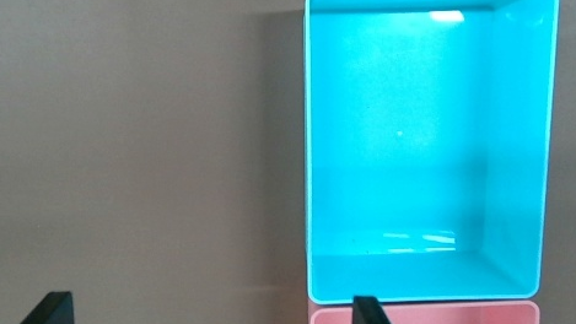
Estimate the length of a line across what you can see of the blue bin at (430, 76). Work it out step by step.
Real span ≈ 24.7 cm
Edge pixels: (307, 143), (548, 142)
Span in the image = √((548 - 307)² + (143 - 142)²) = 241 px
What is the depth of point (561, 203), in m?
0.572
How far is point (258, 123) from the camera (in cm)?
56.1
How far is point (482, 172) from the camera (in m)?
0.567
